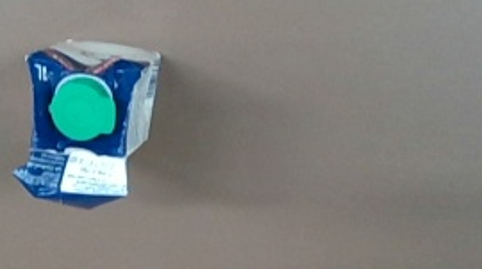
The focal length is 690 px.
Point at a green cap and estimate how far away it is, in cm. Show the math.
Position in the image: (84, 102)
Edges: (83, 75), (83, 141)
Size in pixels = 141 − 75 = 66 px
Real size ≈ 3.4 cm
Distance = focal length × real size / size in pixels = 690 × 3.4 / 66 = 35.5 cm
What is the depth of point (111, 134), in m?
0.368
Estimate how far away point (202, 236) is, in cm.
57.6
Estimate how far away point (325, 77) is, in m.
0.545
